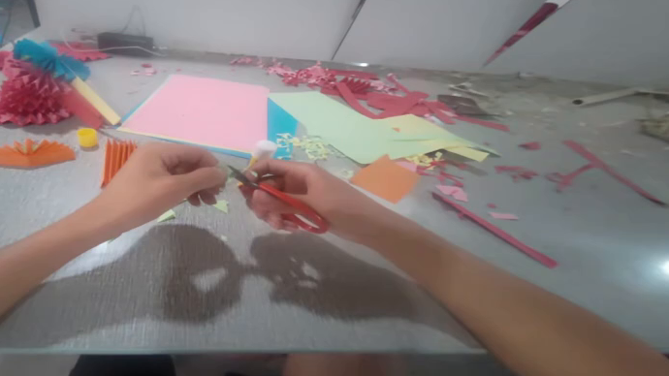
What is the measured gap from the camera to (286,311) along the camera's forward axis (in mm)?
289

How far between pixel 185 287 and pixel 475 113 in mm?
820

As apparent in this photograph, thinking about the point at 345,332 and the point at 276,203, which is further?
the point at 345,332

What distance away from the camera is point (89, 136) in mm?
324

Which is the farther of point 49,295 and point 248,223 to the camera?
point 248,223

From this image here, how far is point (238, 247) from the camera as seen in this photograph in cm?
31.6

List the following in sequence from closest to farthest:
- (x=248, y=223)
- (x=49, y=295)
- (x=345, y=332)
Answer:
1. (x=49, y=295)
2. (x=345, y=332)
3. (x=248, y=223)

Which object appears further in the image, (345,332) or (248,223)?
(248,223)

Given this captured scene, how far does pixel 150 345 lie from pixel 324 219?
182 millimetres

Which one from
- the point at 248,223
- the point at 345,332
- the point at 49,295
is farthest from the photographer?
the point at 248,223

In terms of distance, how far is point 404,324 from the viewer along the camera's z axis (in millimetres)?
332

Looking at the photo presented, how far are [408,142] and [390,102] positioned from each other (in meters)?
0.243

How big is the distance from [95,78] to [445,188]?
663mm

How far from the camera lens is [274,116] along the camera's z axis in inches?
22.55

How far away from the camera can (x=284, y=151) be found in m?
0.484

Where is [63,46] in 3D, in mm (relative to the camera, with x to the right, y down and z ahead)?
(-619, -461, 532)

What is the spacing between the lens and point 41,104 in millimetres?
321

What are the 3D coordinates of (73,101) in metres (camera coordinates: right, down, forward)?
(-0.365, -0.166, 0.341)

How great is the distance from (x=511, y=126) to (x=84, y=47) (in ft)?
3.366

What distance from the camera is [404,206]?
481 millimetres

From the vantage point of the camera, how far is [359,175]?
1.641 ft

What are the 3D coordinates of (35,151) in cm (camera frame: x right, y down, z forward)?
(-35.2, -5.3, 27.5)

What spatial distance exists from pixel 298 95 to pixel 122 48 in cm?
46.8
